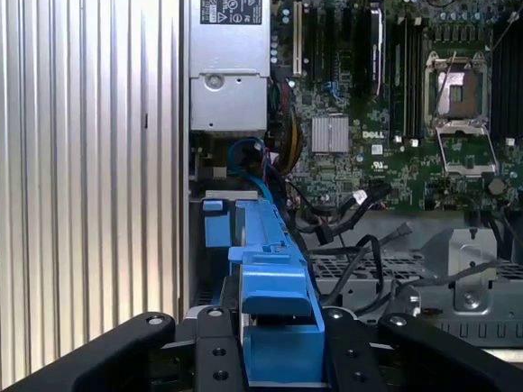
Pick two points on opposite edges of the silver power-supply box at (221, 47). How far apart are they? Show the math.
Physical size ≈ 6.5 cm
Opposite edges: (189, 47), (270, 47)
Size in pixels = 270 − 189 = 81 px
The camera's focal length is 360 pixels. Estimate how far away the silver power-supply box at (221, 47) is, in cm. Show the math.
Distance from the camera = focal length × physical size ÷ size in pixels = 360 × 6.5 ÷ 81 = 28.9 cm
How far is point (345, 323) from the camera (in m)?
0.110
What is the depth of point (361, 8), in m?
0.420
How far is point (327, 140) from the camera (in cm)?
42.6
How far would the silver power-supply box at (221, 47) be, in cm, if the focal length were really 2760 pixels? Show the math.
Distance from the camera = focal length × physical size ÷ size in pixels = 2760 × 6.5 ÷ 81 = 221.5 cm
